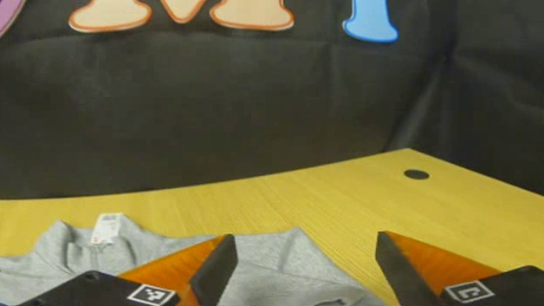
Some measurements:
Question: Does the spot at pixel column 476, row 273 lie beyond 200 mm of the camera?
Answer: No

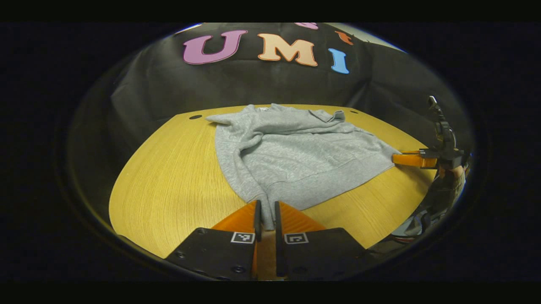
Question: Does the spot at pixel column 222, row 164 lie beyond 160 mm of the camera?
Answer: Yes

